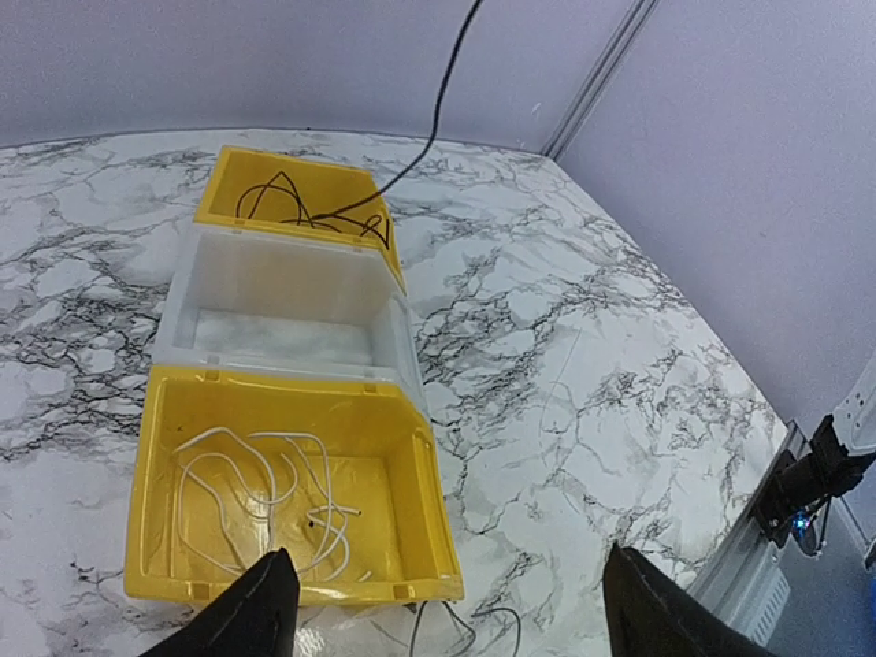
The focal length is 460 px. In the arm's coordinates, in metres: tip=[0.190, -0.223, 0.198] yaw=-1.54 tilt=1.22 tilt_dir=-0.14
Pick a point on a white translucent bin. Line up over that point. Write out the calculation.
White translucent bin: at (260, 301)
Spot straight below the gripper: (317, 637)
Gap right in the picture ≈ -0.081 m
Gap up in the picture ≈ 0.222 m
Picture right, in the arm's axes = (cos(yaw), sin(yaw)) = (cos(-1.54), sin(-1.54)) = (0.031, -1.000)
Picture up, in the arm's axes = (-sin(yaw), cos(yaw)) = (1.000, 0.031)
Move = gap right × picture right + gap up × picture up = -0.081 × (0.031, -1.000) + 0.222 × (1.000, 0.031) = (0.219, 0.088) m
Goal = tip + move = (0.190, -0.223) + (0.219, 0.088) = (0.409, -0.135) m
Distance to move = √(0.219² + 0.088²) = 0.236 m
Lined up already (within 0.02 m)? 0.236 ≥ 0.02, so no
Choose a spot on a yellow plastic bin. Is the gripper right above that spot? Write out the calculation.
Yellow plastic bin: at (268, 192)
Spot straight below the gripper: (317, 637)
Gap right in the picture ≈ -0.111 m
Gap up in the picture ≈ 0.330 m
Picture right, in the arm's axes = (cos(yaw), sin(yaw)) = (cos(-1.54), sin(-1.54)) = (0.031, -1.000)
Picture up, in the arm's axes = (-sin(yaw), cos(yaw)) = (1.000, 0.031)
Move = gap right × picture right + gap up × picture up = -0.111 × (0.031, -1.000) + 0.330 × (1.000, 0.031) = (0.327, 0.121) m
Goal = tip + move = (0.190, -0.223) + (0.327, 0.121) = (0.517, -0.102) m
Distance to move = √(0.327² + 0.121²) = 0.349 m
Lined up (within 0.02 m)? 0.349 ≥ 0.02, so no
